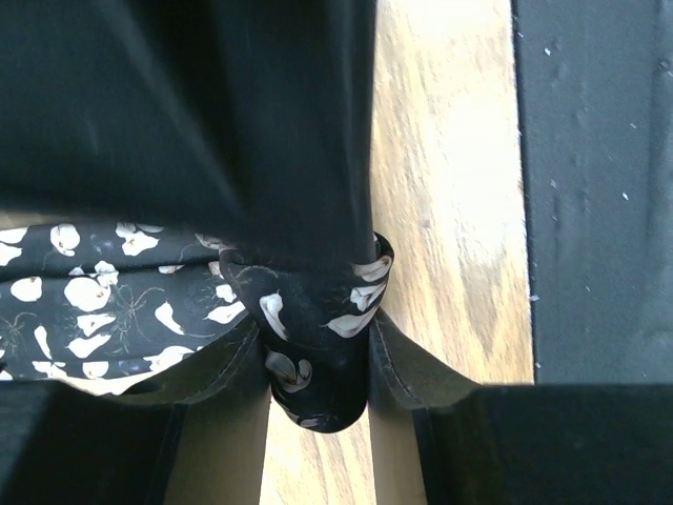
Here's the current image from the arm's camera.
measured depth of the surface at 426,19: 12.3 cm
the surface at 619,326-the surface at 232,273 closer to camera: the surface at 232,273
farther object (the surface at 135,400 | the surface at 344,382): the surface at 344,382
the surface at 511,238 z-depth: 14.5 cm
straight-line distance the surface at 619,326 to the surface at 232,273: 14.3 cm
